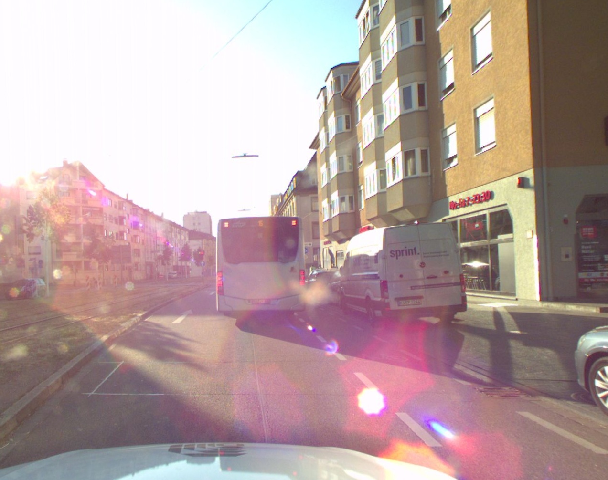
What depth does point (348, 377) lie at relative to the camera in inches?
269

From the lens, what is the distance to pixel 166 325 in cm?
1284

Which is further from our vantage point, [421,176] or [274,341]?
[421,176]

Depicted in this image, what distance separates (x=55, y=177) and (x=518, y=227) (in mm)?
64475

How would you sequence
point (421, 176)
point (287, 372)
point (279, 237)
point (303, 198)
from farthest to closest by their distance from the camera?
1. point (303, 198)
2. point (421, 176)
3. point (279, 237)
4. point (287, 372)

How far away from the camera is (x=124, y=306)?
2015 centimetres

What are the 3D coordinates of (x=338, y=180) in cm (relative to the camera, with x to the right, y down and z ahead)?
(208, -405, 3395)

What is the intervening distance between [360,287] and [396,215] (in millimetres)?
10572

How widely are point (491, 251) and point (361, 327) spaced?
6.50 meters

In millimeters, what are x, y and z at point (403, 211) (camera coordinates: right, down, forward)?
(4154, -1207, 22261)

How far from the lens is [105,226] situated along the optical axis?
71.6 m

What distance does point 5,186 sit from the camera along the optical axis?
40.4 meters

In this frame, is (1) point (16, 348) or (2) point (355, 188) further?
(2) point (355, 188)

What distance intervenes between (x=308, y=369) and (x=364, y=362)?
1.15 m

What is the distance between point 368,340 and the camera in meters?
10.4

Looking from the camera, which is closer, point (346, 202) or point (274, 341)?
point (274, 341)

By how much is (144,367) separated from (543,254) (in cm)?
1188

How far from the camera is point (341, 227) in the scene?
111 ft

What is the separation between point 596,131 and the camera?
49.5 ft

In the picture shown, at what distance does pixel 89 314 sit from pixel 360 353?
12.2m

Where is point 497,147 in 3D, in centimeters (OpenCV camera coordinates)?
(581, -282, 1655)

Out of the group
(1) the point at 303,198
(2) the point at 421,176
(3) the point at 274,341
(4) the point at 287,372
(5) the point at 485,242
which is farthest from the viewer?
(1) the point at 303,198

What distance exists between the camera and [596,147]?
15093 millimetres
